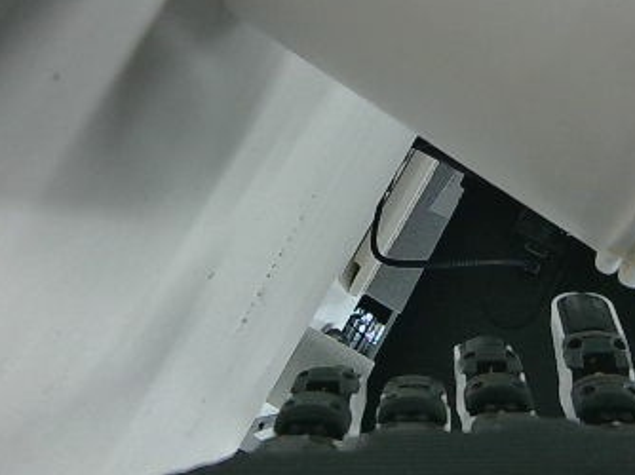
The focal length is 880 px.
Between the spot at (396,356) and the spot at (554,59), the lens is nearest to the spot at (554,59).
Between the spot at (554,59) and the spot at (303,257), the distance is 25.6 cm.
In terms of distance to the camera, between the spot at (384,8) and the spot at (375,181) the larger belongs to the spot at (375,181).
